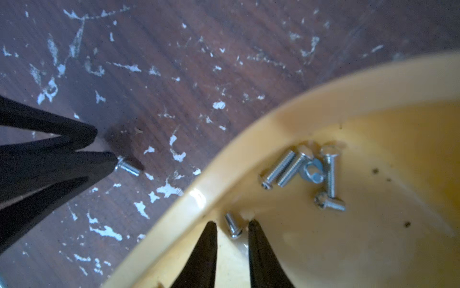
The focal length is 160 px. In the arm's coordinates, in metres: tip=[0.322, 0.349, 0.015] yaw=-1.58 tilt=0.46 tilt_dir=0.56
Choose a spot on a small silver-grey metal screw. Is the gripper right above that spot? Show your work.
Small silver-grey metal screw: pixel (270, 176)
Where the gripper would land: (232, 229)
Error right in the image ≈ 0.022 m
Error up in the image ≈ 0.034 m
Image right, in the arm's axes = (cos(yaw), sin(yaw)) = (cos(-1.58), sin(-1.58)) = (-0.009, -1.000)
Image up, in the arm's axes = (-sin(yaw), cos(yaw)) = (1.000, -0.009)
Move = error right × image right + error up × image up = 0.022 × (-0.009, -1.000) + 0.034 × (1.000, -0.009) = (0.034, -0.022) m
Target = tip + move = (0.322, 0.349) + (0.034, -0.022) = (0.356, 0.327) m
Length of the move = √(0.034² + (-0.022)²) = 0.040 m
Lined up (within 0.02 m)? 0.040 ≥ 0.02, so no
